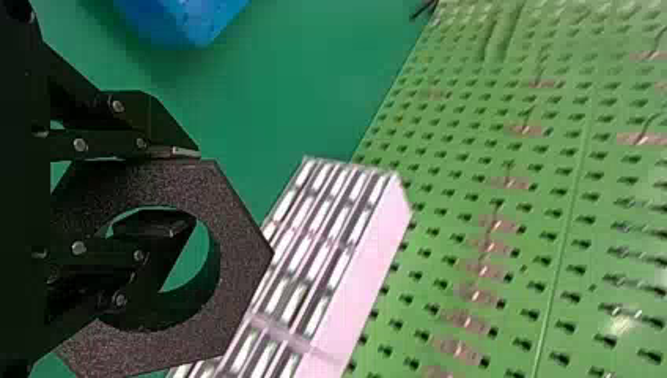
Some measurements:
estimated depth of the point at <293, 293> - 555 mm
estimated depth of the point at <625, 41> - 785 mm
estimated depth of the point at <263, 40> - 595 mm
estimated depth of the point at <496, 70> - 890 mm
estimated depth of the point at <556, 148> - 699 mm
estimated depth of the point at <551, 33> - 891 mm
